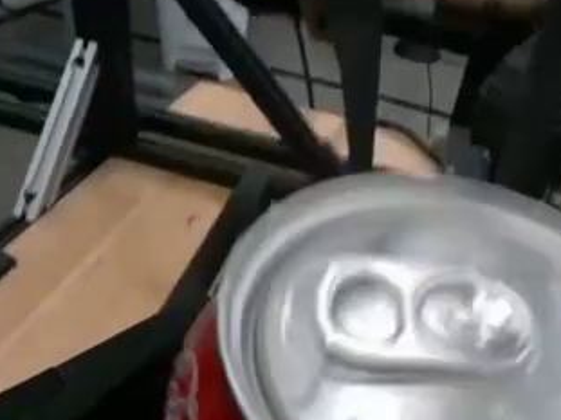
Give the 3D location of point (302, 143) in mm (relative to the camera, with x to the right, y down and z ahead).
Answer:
(19, -55, 482)

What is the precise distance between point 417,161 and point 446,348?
1.742ft

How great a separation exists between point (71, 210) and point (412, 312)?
456 mm

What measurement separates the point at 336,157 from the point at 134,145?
18.5 cm

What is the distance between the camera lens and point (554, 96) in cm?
18.3

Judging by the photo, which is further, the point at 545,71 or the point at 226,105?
the point at 226,105

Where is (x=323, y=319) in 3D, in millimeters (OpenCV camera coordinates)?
(5, 11, 60)

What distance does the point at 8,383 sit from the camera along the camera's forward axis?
0.354 meters

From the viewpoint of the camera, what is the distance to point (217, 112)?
24.12 inches

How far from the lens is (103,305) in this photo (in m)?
0.406

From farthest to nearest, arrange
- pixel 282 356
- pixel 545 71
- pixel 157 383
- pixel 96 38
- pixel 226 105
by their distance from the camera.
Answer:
pixel 226 105 > pixel 96 38 > pixel 545 71 > pixel 157 383 > pixel 282 356

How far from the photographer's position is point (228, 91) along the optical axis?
2.150 ft

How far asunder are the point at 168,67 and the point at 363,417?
2.568 metres

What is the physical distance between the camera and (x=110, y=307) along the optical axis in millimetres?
405

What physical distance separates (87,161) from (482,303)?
504 millimetres

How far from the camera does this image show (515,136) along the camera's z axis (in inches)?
7.39

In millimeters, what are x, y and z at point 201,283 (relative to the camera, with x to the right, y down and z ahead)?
(-24, 23, 185)

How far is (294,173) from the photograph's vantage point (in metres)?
0.520

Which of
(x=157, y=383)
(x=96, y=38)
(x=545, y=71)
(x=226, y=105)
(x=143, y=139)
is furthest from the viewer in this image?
(x=226, y=105)

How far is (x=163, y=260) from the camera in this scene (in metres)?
0.444

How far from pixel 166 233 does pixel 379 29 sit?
31.1cm

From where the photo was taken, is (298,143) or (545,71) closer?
(545,71)

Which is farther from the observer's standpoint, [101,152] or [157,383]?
[101,152]
